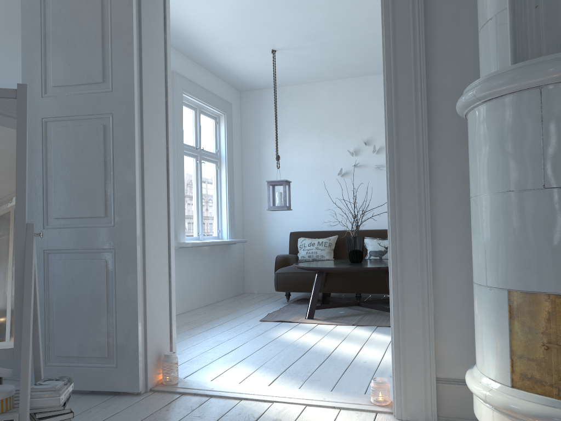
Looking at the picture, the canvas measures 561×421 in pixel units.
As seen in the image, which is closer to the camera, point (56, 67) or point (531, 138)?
point (531, 138)

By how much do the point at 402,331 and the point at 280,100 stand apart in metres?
4.99

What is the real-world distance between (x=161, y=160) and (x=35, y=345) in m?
1.19

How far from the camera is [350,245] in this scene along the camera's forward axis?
16.1 feet

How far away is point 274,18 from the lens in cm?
450

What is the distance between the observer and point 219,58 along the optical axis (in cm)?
551

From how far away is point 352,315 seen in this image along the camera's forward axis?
4.74m

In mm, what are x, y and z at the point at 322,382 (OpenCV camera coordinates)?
(235, 900, 2685)

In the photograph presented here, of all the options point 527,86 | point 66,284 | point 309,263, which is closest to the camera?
point 527,86

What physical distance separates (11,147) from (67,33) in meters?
0.93

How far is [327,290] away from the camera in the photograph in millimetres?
5355

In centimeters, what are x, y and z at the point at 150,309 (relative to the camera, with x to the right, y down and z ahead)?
(-71, 49, 264)

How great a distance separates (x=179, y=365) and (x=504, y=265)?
86.6 inches

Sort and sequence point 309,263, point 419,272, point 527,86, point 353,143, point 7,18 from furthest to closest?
point 353,143
point 309,263
point 7,18
point 419,272
point 527,86

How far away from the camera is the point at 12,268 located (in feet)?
6.48

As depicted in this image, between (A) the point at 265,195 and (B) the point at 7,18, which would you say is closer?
(B) the point at 7,18

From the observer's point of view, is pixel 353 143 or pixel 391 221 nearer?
pixel 391 221

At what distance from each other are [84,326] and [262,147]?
4464 millimetres

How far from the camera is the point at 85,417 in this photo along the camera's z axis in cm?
224

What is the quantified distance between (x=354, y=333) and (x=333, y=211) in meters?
2.64

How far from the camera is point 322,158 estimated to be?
641cm

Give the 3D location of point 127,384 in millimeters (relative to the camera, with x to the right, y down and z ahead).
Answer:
(-798, 860, 2532)

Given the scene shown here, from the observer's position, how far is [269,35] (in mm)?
4899
